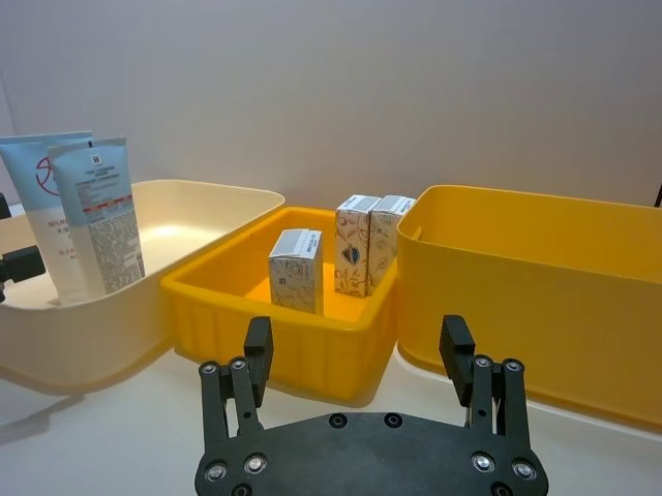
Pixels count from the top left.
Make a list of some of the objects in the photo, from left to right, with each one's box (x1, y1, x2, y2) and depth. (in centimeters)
cream plastic bin: [0, 180, 284, 393], 29.1 cm
blue and white tube: [0, 131, 92, 305], 36.0 cm
blue and white tube: [49, 138, 145, 298], 33.9 cm
yellow plastic bin: [161, 208, 396, 402], 29.3 cm
small patterned box: [269, 229, 324, 314], 30.7 cm
small patterned box: [334, 195, 381, 297], 42.0 cm
small patterned box: [367, 195, 415, 295], 41.4 cm
yellow plastic bin: [398, 186, 662, 430], 26.8 cm

